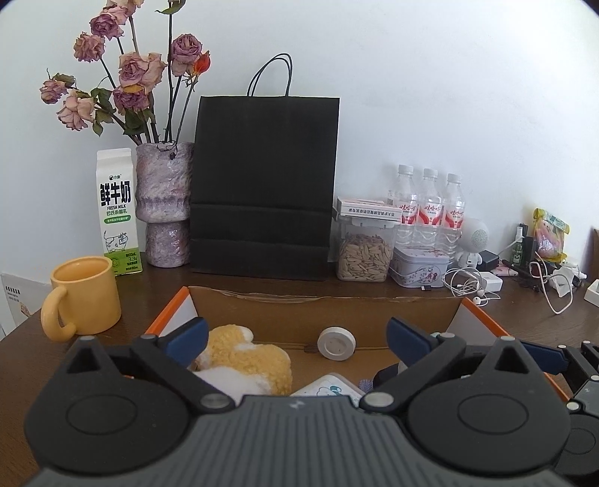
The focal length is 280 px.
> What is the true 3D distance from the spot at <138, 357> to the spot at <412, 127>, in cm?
I'd say 63.3 cm.
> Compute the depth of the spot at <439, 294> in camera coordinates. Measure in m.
Depth: 0.474 m.
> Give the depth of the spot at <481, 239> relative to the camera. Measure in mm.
Estimated at 548 mm.
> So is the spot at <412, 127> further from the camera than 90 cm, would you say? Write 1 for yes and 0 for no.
0
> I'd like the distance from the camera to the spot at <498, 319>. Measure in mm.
It's about 377 mm away.
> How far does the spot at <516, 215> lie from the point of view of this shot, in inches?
23.4 in.
